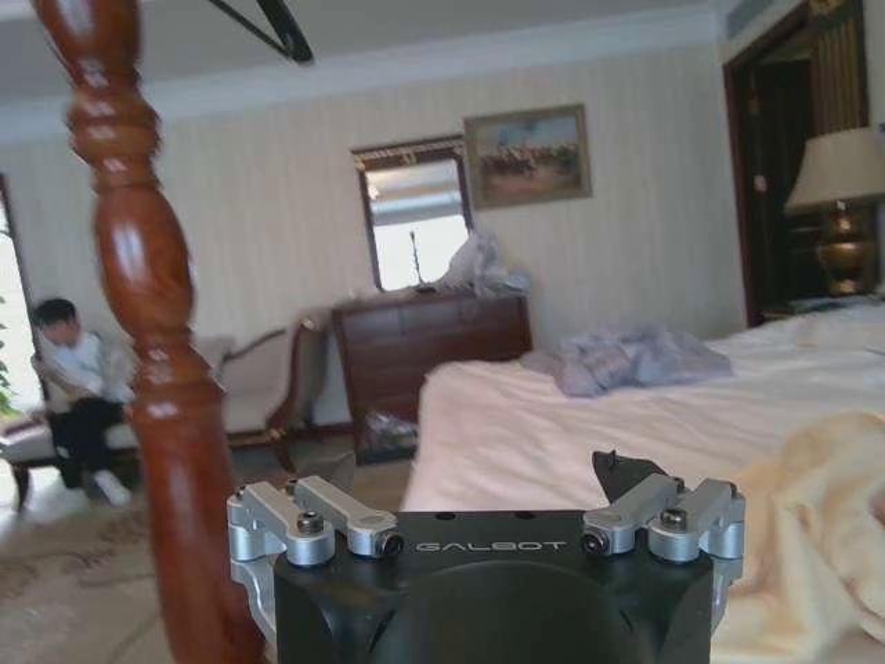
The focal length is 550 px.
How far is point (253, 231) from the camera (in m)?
3.694
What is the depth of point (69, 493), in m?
3.260
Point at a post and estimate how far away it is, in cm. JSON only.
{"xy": [93, 33], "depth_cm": 46.5}
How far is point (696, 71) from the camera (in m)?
3.638
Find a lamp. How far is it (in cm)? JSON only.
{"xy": [844, 165], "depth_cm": 230.5}
